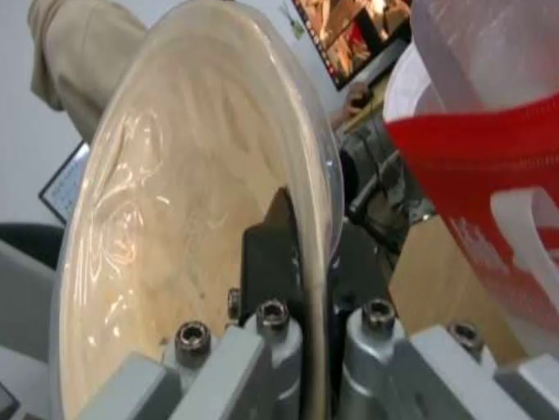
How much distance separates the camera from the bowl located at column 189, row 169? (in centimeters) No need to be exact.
Maybe 20 cm.
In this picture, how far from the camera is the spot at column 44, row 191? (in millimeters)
Around 2246 mm.
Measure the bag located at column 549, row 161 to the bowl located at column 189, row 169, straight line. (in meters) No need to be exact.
Looks like 0.16 m.
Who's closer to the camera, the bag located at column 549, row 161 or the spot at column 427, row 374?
The spot at column 427, row 374 is nearer.
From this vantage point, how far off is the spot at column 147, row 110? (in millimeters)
The depth is 205 mm.
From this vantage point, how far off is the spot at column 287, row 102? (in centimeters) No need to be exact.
That's 13 cm.
